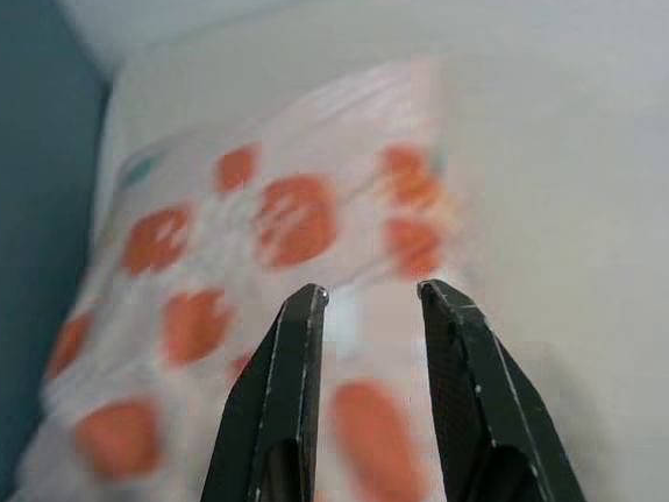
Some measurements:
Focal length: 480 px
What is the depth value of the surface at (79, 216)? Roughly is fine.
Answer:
59 cm
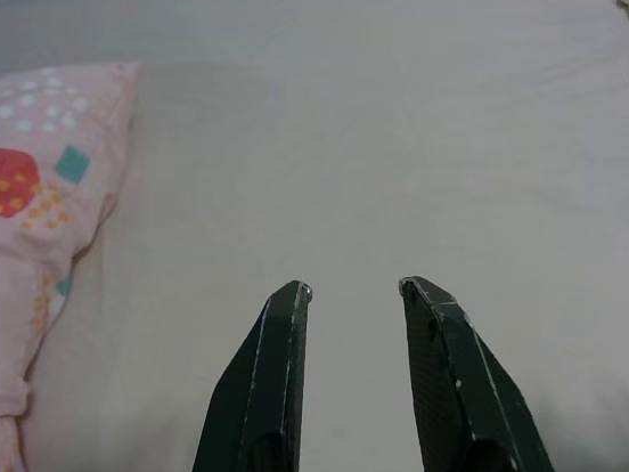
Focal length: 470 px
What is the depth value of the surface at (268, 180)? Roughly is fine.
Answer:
52 cm
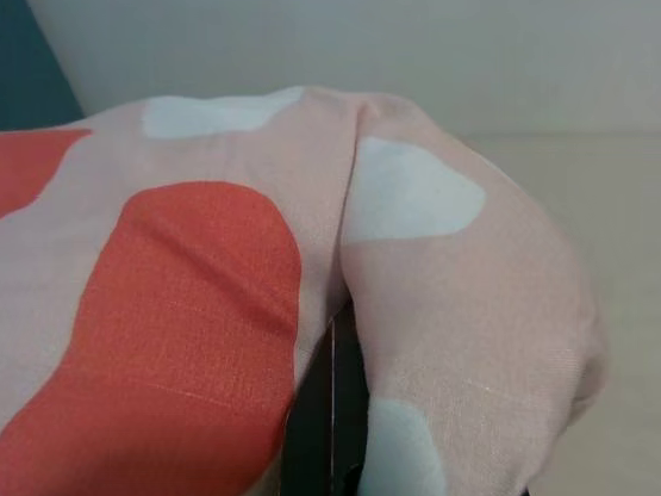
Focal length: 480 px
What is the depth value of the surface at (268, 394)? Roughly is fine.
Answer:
8 cm
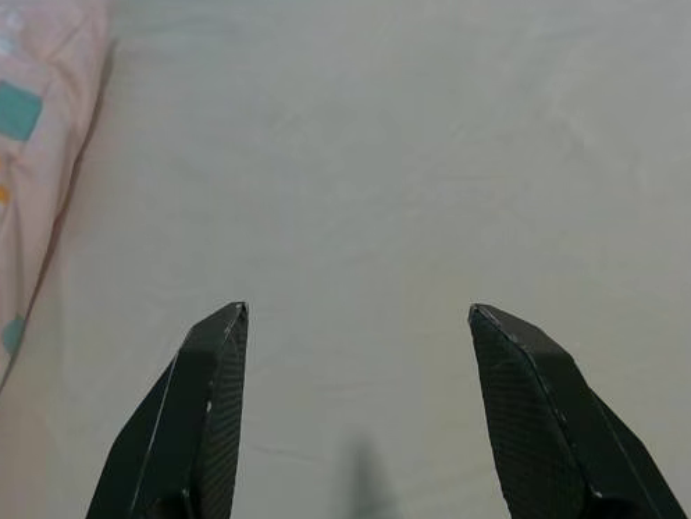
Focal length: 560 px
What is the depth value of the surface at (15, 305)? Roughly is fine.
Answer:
27 cm
